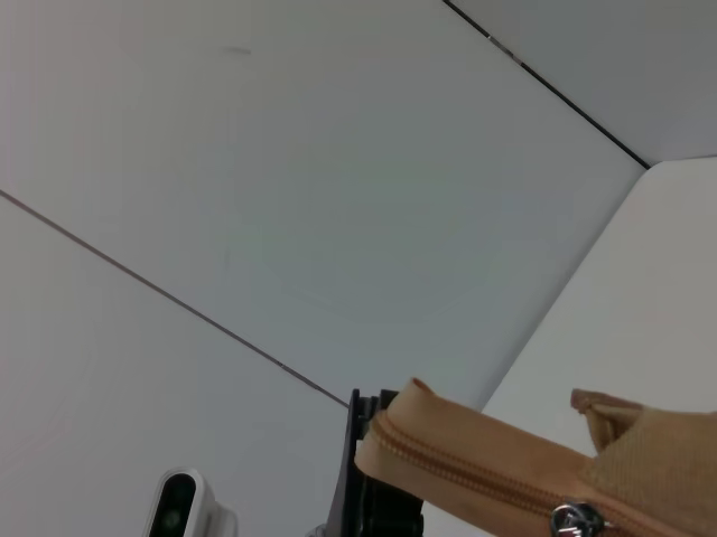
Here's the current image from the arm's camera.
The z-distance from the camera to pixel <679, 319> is 556 mm.
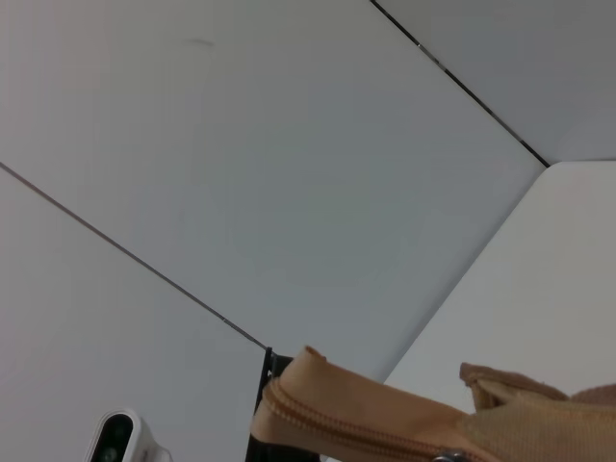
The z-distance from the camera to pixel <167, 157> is 640 mm.
